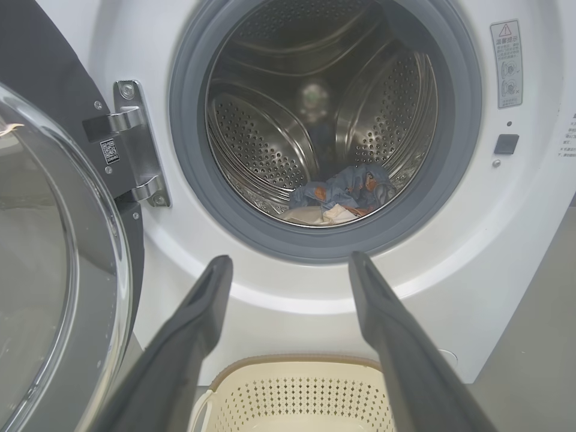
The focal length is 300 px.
Which one is less deep in the scene, the point at (x=438, y=308) or the QR sticker @ (x=109, y=152)?
the QR sticker @ (x=109, y=152)
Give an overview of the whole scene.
A white front-loading washing machine stands with its round door open to the left, showing a metal drum with a few crumpled fabric items at the bottom. Two dark gripper fingers reach in from the bottom of the view. A cream-coloured perforated basket sits below the machine's opening.
The point at (x=113, y=157) and the point at (x=111, y=318): which one is nearer to the camera?
the point at (x=111, y=318)
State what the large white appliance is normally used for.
Washing clothes
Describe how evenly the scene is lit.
The scene is fairly evenly and brightly lit, with the inside of the drum somewhat darker.
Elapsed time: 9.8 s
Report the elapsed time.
9.8 s
I want to know how far the point at (x=518, y=190) is from the camera.
33.8 cm
